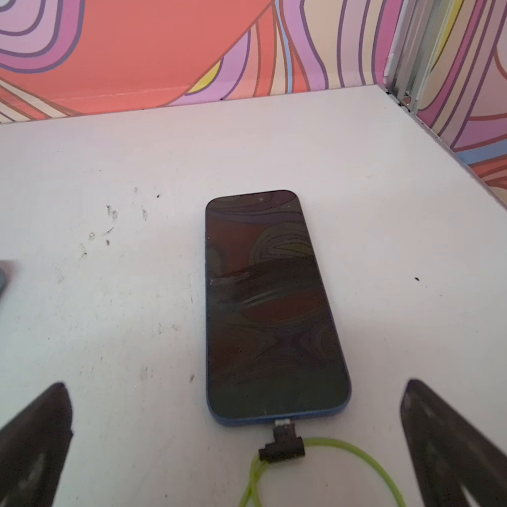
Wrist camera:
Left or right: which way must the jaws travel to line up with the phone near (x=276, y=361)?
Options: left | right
right
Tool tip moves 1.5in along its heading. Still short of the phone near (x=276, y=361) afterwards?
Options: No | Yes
Yes
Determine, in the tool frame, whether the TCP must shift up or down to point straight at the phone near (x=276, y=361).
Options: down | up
down
